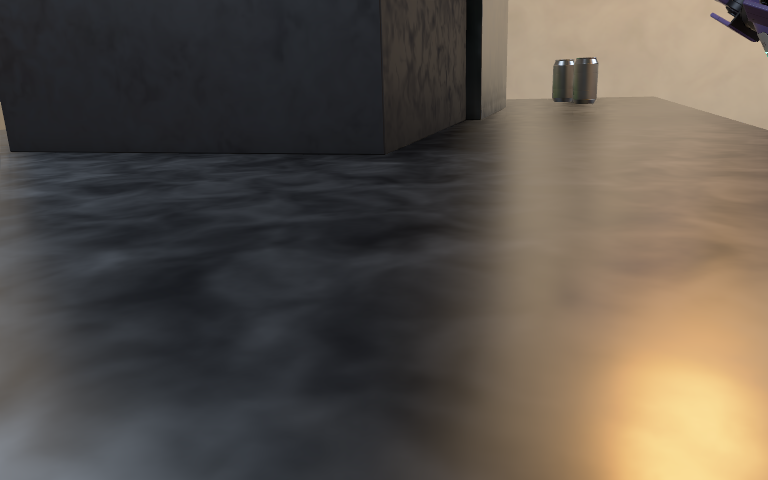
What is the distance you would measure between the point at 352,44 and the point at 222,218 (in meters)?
0.33

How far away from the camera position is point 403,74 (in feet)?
2.34

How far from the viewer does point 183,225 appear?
0.36 metres

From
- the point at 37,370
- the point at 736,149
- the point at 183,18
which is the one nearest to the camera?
the point at 37,370

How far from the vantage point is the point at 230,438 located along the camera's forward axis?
0.467ft

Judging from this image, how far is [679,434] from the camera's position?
138 mm

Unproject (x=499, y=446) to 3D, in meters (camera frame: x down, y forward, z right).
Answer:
(0.047, 0.136, 0.026)

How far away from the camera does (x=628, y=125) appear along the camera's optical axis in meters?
0.93

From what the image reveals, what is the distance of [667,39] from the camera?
371.1cm

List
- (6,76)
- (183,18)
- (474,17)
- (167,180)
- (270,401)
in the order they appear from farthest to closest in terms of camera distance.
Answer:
(474,17) > (6,76) > (183,18) > (167,180) > (270,401)

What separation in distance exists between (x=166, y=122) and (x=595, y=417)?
2.269 feet

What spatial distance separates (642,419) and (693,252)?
158 millimetres

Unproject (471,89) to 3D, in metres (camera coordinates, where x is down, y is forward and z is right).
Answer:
(-0.286, 1.128, 0.166)

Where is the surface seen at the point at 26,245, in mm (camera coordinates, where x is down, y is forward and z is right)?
(3, 324, -195)

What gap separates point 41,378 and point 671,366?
183mm

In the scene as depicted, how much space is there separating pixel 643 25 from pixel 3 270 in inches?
162.46

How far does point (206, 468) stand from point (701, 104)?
4252 mm

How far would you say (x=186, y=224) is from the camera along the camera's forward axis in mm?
362

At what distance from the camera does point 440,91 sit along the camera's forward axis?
3.006ft

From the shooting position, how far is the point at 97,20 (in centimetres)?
72.1

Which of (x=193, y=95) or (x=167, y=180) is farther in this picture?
(x=193, y=95)

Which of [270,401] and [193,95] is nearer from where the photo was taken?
[270,401]
